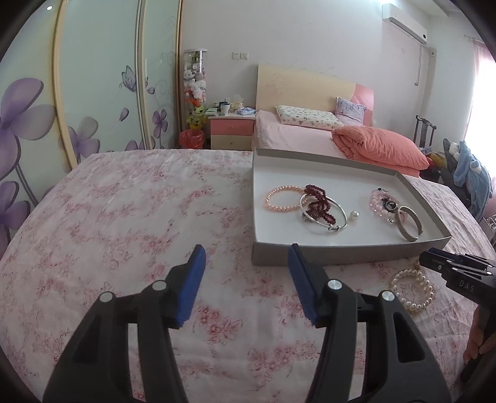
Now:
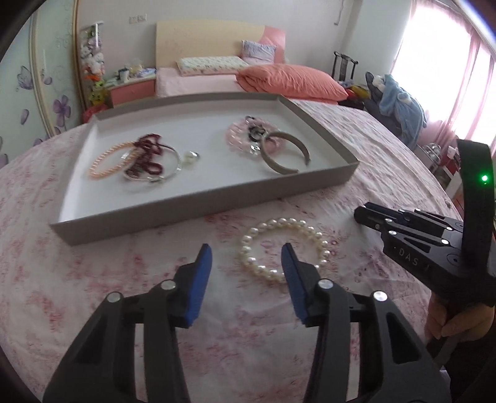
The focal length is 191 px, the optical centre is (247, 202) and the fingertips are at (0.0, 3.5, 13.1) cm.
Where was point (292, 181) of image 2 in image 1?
[414, 247]
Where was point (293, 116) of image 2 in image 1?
[406, 192]
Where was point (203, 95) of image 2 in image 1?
[344, 160]
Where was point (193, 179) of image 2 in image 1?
[358, 234]
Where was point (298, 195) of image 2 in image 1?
[415, 256]
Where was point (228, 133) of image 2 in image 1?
[372, 201]
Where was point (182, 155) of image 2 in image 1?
[347, 212]
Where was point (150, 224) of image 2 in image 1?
[334, 261]
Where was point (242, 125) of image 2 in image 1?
[378, 195]
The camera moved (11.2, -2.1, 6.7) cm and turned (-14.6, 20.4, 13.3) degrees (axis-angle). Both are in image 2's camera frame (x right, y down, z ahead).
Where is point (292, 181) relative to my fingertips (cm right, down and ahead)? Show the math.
In image 1: (414, 247)
Lens distortion: too large to triangulate
Depth by eye ≈ 16.8 cm
Right of the camera = (x − centre x) × depth / focal length = (292 − 247) × 16.8 / 191 = 4.0 cm
Down from the camera = (y − centre y) × depth / focal length = (181 − 202) × 16.8 / 191 = -1.8 cm
Offset = (right, down, depth) − fingertips = (4.0, -1.8, 16.8) − (0.0, 3.5, 13.1) = (4.0, -5.3, 3.7) cm
Between the fingers? no
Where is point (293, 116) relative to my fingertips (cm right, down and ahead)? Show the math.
In image 1: (406, 192)
Lens distortion: too large to triangulate
Depth by eye ≈ 29.2 cm
Right of the camera ≈ 7.7 cm
Down from the camera ≈ -14.5 cm
Offset = (right, down, depth) − fingertips = (7.7, -14.5, 29.2) − (0.0, 3.5, 13.1) = (7.7, -18.0, 16.1) cm
Between the fingers? no
